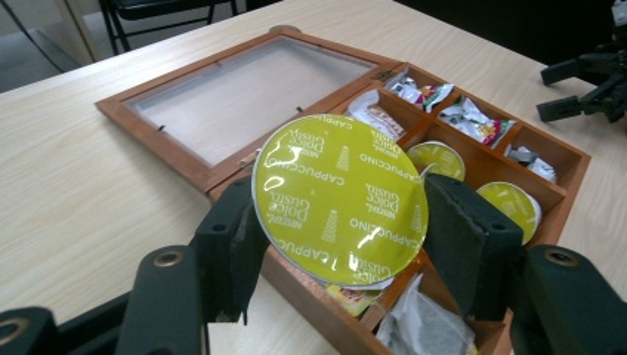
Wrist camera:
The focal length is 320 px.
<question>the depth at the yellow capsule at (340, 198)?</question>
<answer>8.8 cm</answer>
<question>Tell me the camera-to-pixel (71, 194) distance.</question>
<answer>26.1 cm</answer>
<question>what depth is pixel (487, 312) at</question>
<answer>7.3 cm</answer>
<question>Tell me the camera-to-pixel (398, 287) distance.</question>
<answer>18.5 cm</answer>
